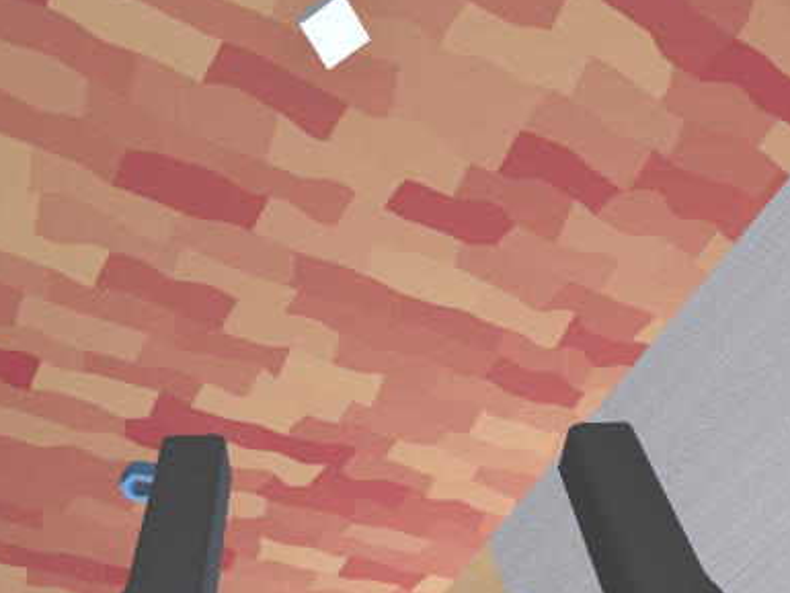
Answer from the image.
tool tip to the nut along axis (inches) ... 9.4
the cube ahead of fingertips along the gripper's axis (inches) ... 10.1
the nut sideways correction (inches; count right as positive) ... -5.7
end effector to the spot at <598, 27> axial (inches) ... 11.4
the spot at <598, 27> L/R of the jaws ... right
